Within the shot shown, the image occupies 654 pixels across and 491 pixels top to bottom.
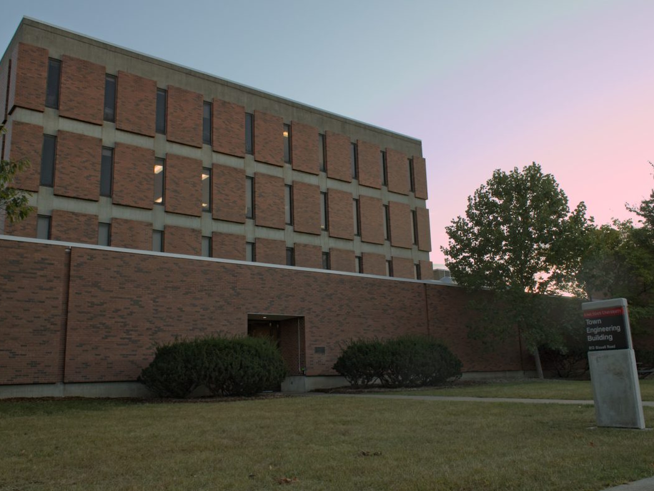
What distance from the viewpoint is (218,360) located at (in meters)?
19.2

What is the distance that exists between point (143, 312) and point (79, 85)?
1393 centimetres

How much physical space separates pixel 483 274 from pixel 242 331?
13255mm

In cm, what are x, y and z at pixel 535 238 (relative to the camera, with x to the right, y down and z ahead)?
(1023, -34, 2924)

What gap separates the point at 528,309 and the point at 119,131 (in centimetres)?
2259

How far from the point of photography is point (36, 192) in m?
26.9

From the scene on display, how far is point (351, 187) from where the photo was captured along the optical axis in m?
39.6

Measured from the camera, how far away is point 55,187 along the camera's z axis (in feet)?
91.2

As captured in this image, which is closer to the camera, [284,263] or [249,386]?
[249,386]

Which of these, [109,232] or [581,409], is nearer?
[581,409]

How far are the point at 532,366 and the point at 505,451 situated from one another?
28.8 m

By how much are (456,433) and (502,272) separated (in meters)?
21.8

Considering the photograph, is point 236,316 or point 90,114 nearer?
point 236,316

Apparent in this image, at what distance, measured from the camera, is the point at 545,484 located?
5959 millimetres

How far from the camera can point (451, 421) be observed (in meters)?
11.2

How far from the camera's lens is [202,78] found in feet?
111

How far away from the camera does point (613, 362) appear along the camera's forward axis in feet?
33.4

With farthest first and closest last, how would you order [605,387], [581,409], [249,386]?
[249,386], [581,409], [605,387]

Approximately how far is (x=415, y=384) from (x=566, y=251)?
10.8 meters

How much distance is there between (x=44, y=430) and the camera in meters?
10.9

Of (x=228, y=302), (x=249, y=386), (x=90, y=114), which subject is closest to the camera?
(x=249, y=386)

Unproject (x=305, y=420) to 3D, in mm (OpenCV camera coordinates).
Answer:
(-424, 3491, 11915)

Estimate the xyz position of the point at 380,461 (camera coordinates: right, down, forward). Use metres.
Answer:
(0.66, 2.65, 7.33)
